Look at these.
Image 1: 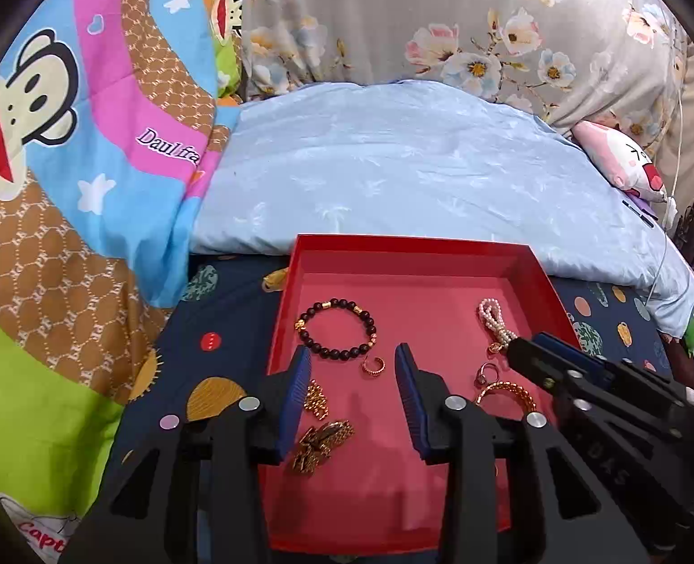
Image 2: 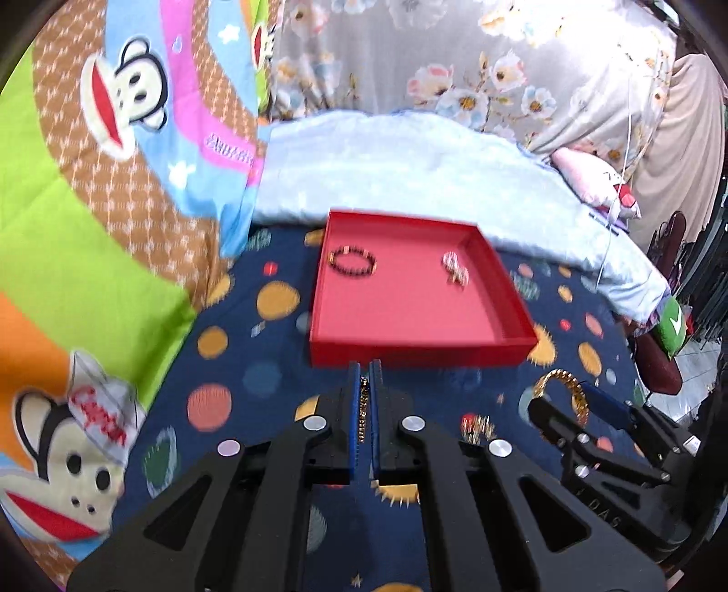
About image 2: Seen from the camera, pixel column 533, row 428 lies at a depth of 23.5 centimeters.
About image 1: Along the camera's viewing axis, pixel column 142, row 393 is 18.1 centimeters out.
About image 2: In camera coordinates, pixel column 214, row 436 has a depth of 20.3 centimeters.
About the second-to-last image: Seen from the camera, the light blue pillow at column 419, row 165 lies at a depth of 38.7 centimeters.
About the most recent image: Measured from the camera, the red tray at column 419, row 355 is 25.8 centimeters away.
